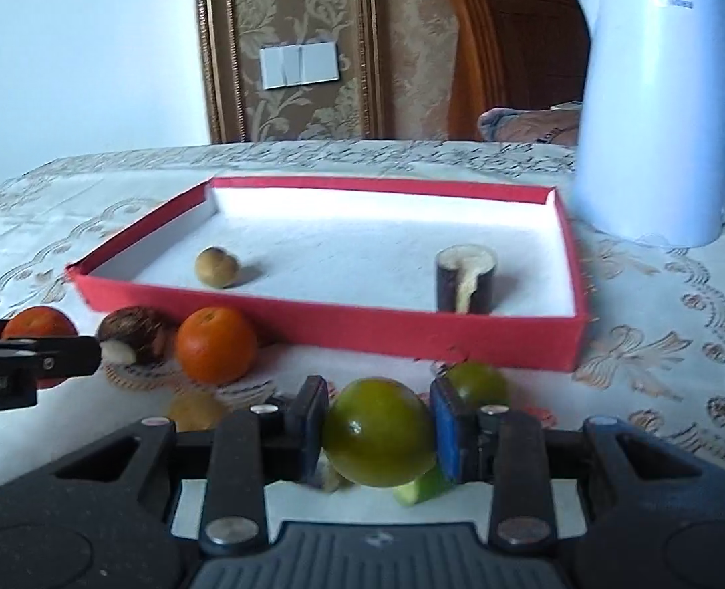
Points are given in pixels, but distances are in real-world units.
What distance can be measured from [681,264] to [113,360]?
1.290 feet

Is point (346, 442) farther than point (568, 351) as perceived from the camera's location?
No

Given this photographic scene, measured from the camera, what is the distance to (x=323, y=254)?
37.0cm

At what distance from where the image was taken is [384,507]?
180mm

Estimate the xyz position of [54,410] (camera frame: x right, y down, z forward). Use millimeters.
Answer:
(-169, 66, 231)

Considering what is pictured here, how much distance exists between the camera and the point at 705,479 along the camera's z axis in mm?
60

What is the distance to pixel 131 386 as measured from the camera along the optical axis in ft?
0.82

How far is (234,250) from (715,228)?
0.41 m

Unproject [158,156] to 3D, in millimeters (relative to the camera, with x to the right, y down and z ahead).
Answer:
(-328, -217, 729)

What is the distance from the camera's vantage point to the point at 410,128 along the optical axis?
49.32 inches

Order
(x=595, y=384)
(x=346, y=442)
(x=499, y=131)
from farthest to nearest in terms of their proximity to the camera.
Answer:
1. (x=499, y=131)
2. (x=595, y=384)
3. (x=346, y=442)

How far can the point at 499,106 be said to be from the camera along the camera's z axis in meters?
1.17

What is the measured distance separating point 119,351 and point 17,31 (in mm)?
987

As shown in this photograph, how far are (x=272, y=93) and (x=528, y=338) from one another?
93.8 cm

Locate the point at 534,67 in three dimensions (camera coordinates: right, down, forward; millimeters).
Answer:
(472, -617, 1209)

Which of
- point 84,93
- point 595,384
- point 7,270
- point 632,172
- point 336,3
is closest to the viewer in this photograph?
point 595,384

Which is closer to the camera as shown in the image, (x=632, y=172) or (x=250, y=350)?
(x=250, y=350)

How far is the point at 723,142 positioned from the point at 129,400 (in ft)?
1.51

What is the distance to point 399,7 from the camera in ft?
3.59

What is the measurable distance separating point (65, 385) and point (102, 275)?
0.346 feet

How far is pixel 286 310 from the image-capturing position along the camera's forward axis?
0.26 metres

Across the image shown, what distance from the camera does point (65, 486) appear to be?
0.201 feet

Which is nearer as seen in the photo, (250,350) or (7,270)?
(250,350)
